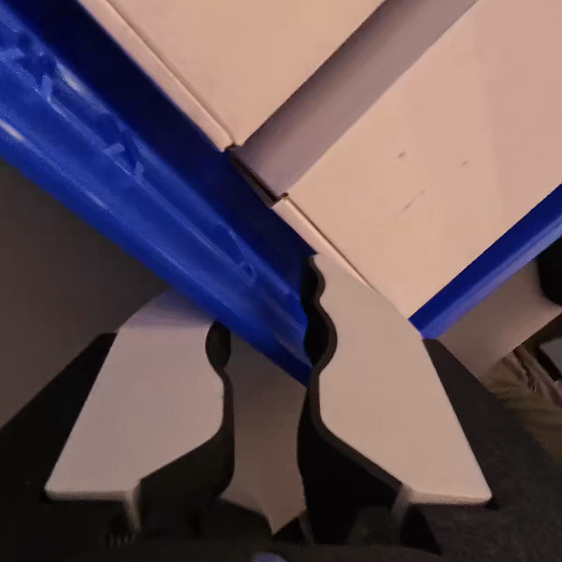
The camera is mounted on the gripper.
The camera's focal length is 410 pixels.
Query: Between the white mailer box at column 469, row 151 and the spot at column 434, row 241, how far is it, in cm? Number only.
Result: 3.8
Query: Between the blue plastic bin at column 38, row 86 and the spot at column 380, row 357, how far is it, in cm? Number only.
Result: 9.0
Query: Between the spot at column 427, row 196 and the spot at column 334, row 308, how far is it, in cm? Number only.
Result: 8.4
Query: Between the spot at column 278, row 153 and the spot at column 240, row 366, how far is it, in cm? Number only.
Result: 15.3
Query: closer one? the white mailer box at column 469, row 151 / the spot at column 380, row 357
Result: spot at column 380, row 357
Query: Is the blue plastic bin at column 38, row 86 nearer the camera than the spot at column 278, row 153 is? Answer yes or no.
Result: yes
